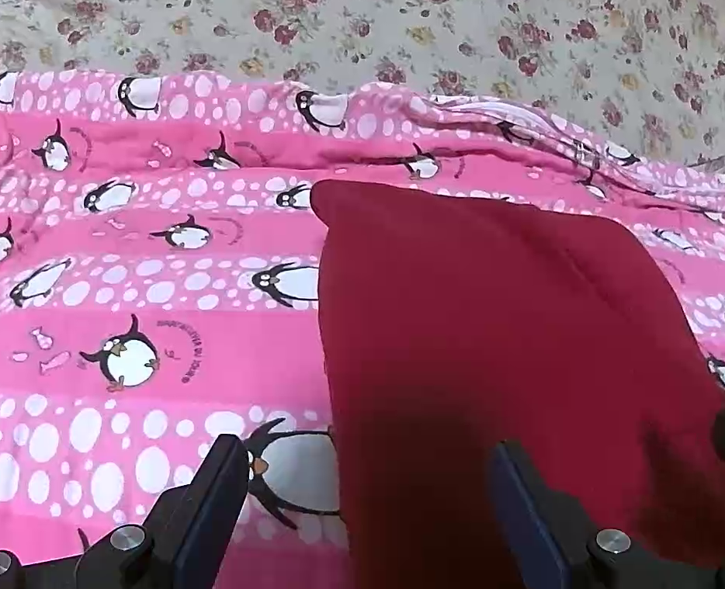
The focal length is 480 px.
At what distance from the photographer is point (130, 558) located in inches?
2.58

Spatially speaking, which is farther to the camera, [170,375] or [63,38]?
[63,38]

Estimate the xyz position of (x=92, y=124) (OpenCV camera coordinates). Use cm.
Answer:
(-27.7, -18.1, 41.7)

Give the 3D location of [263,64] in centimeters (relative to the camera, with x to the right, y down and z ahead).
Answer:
(-10.0, -23.5, 44.2)

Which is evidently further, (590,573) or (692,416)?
(692,416)

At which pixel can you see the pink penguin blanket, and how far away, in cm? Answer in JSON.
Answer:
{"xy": [23, 304], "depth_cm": 27.0}

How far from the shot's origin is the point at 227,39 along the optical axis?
1.437 feet

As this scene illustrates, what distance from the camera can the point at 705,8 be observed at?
44.9cm

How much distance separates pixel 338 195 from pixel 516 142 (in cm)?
27.1

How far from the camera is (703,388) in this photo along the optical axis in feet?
0.534

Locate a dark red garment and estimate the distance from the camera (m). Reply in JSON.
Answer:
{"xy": [498, 383], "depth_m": 0.167}

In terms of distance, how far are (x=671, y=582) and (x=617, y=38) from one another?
594 mm

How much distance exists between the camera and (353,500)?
14.9 centimetres

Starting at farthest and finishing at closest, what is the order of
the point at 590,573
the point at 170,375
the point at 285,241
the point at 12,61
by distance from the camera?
the point at 12,61 > the point at 285,241 > the point at 170,375 > the point at 590,573

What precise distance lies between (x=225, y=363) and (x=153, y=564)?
0.178 meters

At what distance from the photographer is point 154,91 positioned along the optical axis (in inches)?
16.11

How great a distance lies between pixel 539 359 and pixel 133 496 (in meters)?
0.180

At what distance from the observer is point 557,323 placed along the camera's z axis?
0.188 meters

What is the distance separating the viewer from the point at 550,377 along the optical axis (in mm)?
168

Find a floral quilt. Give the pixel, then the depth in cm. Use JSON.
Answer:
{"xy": [373, 5], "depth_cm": 43.6}
